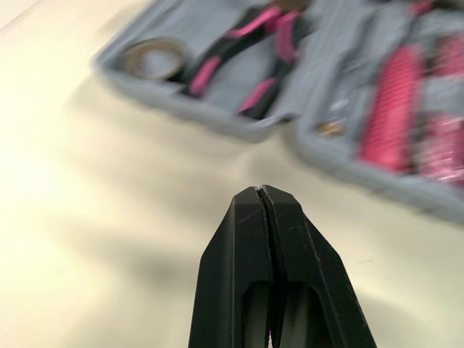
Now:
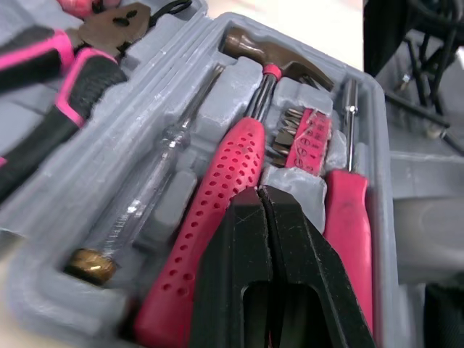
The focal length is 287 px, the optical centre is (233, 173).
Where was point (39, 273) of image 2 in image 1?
[311, 129]
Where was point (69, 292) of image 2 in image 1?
[327, 138]
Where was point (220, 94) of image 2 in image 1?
[378, 32]
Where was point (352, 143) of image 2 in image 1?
out of view
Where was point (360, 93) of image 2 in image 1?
out of view
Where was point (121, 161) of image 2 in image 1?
[330, 78]
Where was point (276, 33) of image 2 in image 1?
out of view
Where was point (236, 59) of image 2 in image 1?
[385, 5]
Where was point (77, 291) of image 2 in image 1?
[331, 139]
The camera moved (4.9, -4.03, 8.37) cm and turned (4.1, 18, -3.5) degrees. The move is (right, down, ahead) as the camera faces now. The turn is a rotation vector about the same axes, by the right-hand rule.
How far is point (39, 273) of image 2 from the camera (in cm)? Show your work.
In image 1: (311, 129)
Lens distortion: small
Without the rotation = (311, 129) rotated by (-4.1, -18, 3.5) degrees = (221, 153)
Shift in x = 221 - 39 = 182 px
Pixels from centre = 221 - 233 = -12 px
Depth = (focal length * move right - pixels from centre * move ahead) / shift = (287 * 4.9 - (-12) * 8.37) / 182 = (1406.3 - (-100.44)) / 182 = 1506.74 / 182 = 8.3 cm
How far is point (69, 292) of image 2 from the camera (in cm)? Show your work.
In image 1: (327, 138)
Lens distortion: small
Without the rotation = (327, 138) rotated by (-4.1, -18, 3.5) degrees = (235, 163)
Shift in x = 235 - 69 = 166 px
Pixels from centre = 235 - 233 = 2 px
Depth = (focal length * move right - pixels from centre * move ahead) / shift = (287 * 4.9 - 2 * 8.37) / 166 = (1406.3 - 16.74) / 166 = 1389.56 / 166 = 8.4 cm
